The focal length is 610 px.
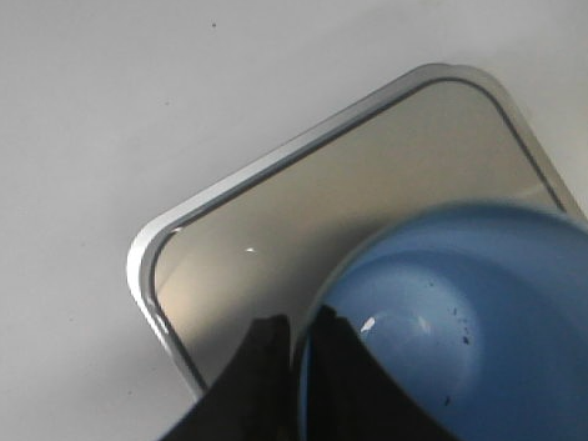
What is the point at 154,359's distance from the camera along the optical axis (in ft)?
0.736

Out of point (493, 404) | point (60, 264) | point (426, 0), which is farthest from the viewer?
point (426, 0)

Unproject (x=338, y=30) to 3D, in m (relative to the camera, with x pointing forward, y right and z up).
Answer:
(0.242, 0.018, 0.075)

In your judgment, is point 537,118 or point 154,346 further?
point 537,118

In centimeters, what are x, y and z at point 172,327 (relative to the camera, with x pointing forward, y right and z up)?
(19.1, -3.8, -3.3)

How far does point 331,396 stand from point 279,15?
0.186 m

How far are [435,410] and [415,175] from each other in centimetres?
7.5

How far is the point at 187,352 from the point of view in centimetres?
19.0

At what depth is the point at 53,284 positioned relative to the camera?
22.3cm

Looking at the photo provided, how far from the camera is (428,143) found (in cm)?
20.3

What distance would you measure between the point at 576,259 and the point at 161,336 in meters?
0.123

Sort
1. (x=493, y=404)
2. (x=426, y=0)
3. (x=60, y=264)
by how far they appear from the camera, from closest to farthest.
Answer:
(x=493, y=404)
(x=60, y=264)
(x=426, y=0)

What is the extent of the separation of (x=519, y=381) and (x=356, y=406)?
108 millimetres

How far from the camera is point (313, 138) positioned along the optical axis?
0.219 m

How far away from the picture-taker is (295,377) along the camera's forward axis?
108mm

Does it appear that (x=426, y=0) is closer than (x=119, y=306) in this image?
No

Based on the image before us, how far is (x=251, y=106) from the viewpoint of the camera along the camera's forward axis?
0.768ft

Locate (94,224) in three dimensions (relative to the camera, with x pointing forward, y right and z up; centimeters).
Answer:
(22.6, -7.3, -0.1)

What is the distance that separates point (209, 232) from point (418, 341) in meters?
0.075

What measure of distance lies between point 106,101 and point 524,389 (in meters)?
0.173

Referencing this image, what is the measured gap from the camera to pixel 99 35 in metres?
0.232

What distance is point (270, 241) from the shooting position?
0.195m
